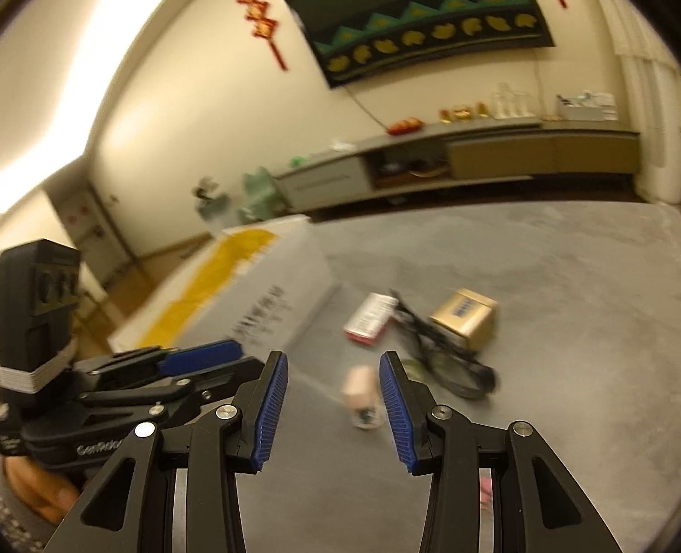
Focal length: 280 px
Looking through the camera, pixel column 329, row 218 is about 2014 mm away.
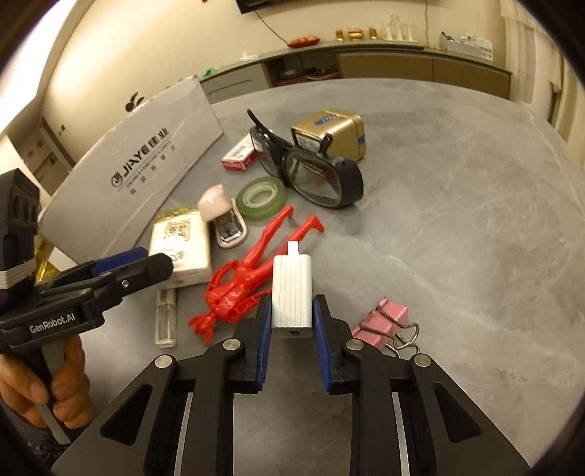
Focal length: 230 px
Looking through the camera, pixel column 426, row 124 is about 223 mm away.
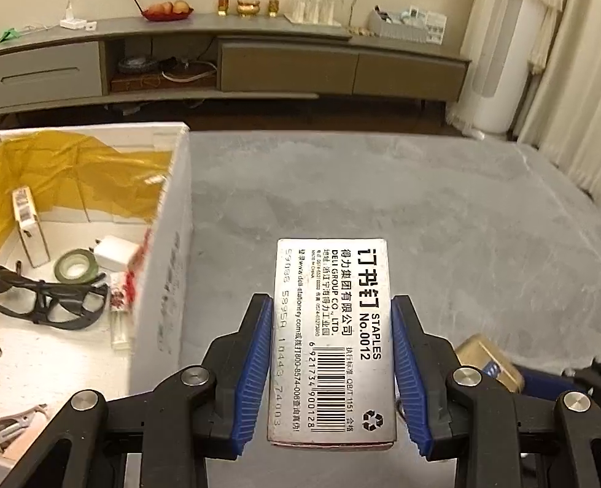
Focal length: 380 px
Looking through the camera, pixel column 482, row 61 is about 1548 mm away.
